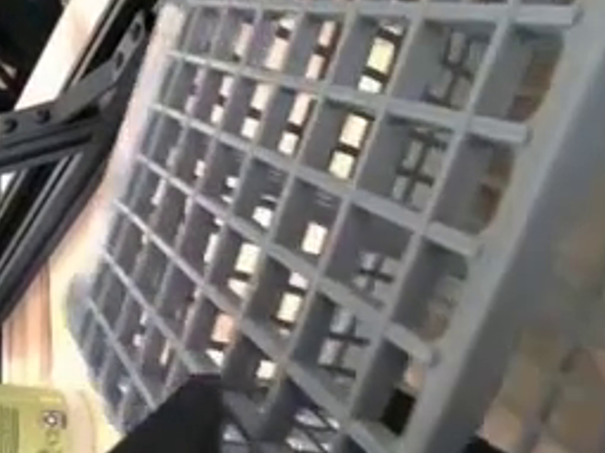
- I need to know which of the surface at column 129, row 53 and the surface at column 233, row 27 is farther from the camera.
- Farther: the surface at column 129, row 53
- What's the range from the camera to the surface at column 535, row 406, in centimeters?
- About 18.7 cm from the camera.
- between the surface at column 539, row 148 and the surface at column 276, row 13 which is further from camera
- The surface at column 276, row 13.
